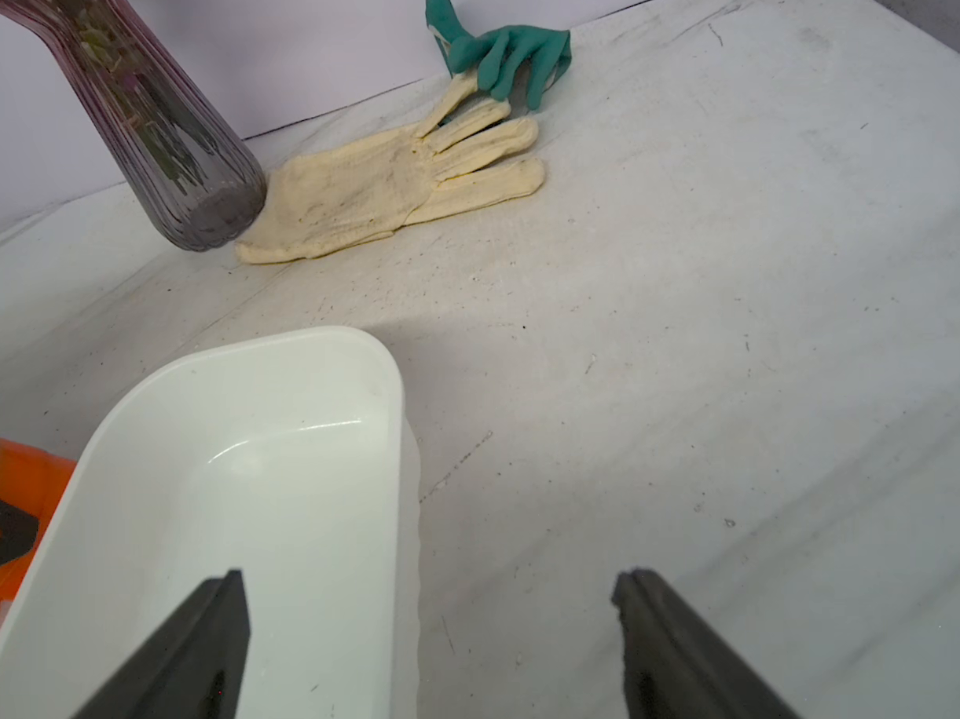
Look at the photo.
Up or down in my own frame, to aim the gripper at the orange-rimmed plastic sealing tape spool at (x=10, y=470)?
down
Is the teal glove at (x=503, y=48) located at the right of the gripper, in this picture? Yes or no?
yes
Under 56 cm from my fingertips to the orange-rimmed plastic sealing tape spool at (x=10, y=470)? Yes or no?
yes
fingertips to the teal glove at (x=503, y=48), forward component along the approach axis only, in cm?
38.6 cm
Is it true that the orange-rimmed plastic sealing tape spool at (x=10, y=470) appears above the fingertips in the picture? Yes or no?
yes
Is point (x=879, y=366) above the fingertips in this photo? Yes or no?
yes
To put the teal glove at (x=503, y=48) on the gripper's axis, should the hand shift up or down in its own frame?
up
